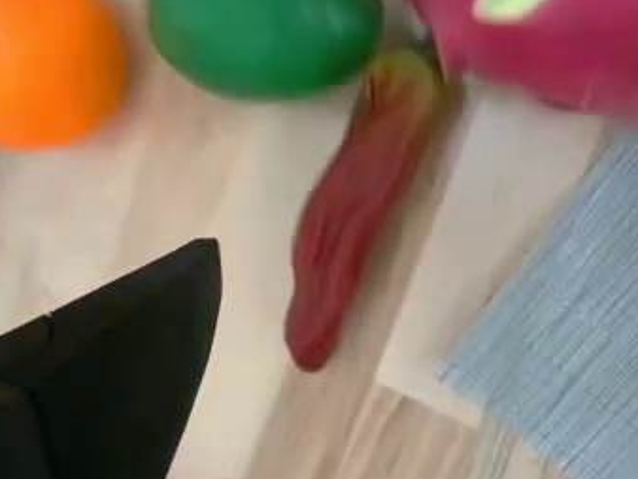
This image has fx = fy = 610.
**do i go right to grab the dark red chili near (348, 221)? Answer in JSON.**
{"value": false}

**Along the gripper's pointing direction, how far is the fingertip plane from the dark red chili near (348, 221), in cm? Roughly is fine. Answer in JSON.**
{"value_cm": 10}

